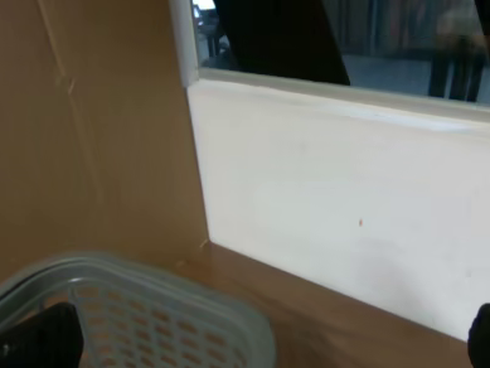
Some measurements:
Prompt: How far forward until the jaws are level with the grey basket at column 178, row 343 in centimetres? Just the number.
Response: 24.3

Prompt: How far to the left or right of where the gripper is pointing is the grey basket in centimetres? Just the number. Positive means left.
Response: +10.0

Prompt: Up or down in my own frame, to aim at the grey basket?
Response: down

